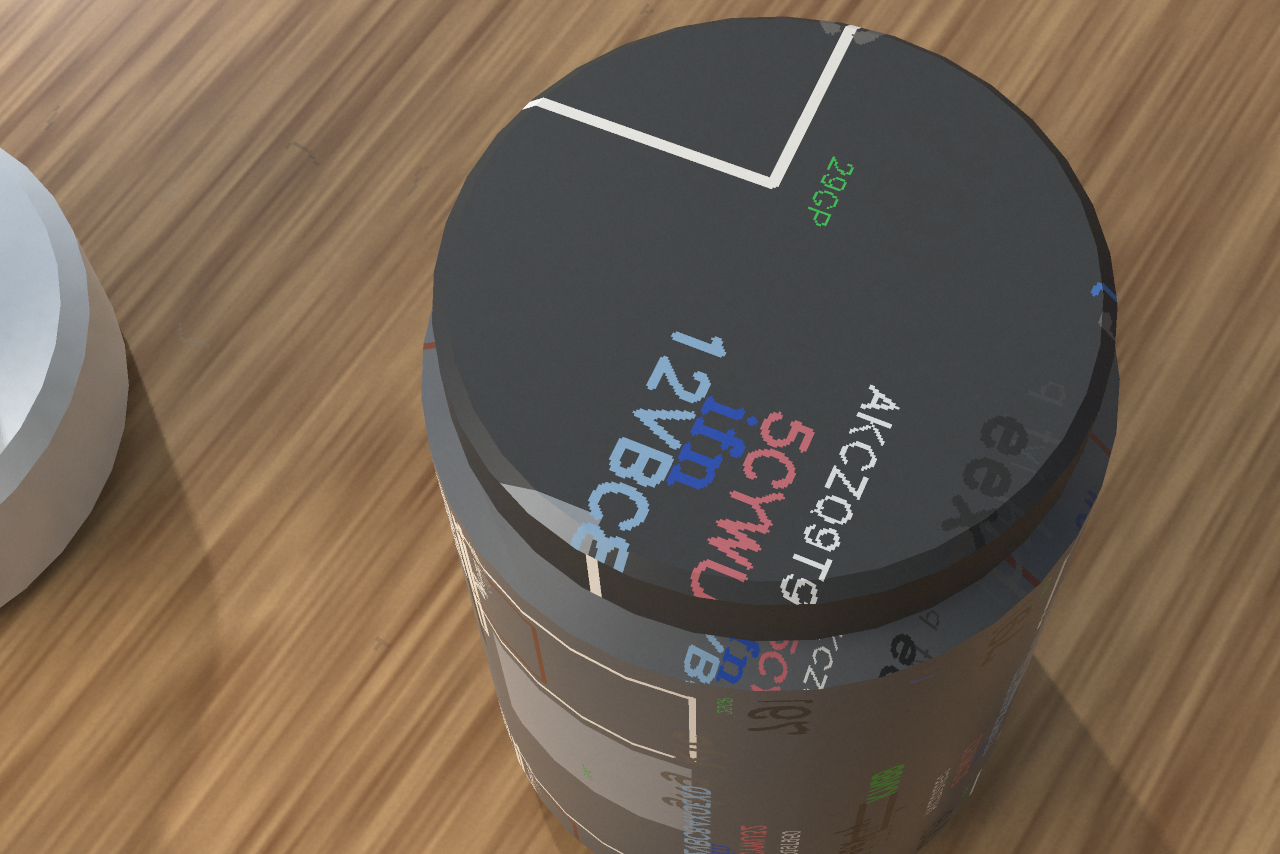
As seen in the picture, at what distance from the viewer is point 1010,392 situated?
0.749ft

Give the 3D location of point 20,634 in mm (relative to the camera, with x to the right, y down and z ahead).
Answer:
(-112, 37, 359)

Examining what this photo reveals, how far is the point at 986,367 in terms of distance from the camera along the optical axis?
23.0 centimetres

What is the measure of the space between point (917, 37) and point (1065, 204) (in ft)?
0.600

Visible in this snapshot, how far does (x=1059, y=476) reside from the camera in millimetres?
226

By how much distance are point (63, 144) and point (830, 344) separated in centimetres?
23.0

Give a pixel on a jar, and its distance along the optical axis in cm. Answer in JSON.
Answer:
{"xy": [767, 431], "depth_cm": 22.7}

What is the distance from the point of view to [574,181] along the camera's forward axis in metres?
0.243

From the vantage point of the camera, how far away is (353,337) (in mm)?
385

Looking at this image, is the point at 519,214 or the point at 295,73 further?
the point at 295,73

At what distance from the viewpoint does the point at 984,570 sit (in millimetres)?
230

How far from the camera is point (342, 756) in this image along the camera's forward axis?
34.7cm

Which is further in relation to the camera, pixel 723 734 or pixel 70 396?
pixel 70 396

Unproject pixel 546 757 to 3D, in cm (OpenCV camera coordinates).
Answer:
(-1.4, 5.0, 30.2)

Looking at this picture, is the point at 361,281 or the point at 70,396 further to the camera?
the point at 361,281

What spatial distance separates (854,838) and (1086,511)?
7.9cm

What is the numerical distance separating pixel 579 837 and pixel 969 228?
139mm

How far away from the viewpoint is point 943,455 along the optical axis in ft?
0.738
